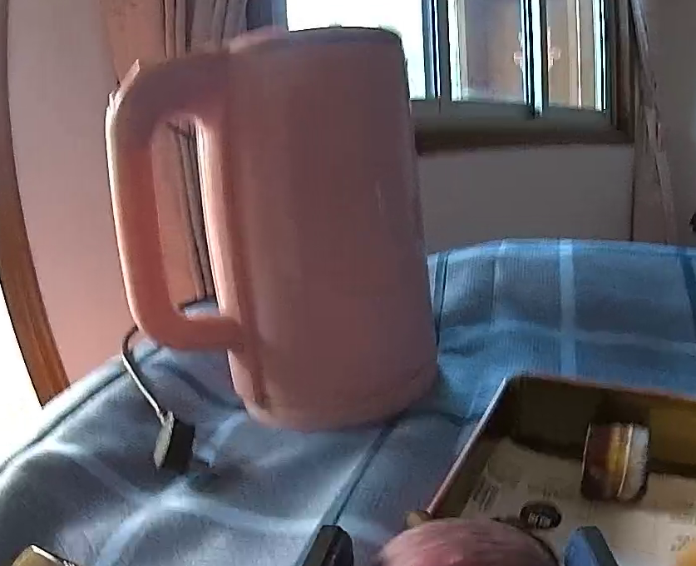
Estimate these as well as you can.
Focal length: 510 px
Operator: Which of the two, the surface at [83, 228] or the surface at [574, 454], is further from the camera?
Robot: The surface at [83, 228].
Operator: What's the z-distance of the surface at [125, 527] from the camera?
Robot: 221mm.
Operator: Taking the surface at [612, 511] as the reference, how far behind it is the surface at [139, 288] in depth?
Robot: 66mm.
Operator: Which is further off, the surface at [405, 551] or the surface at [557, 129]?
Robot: The surface at [557, 129].
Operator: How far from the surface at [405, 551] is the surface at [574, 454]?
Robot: 165mm.
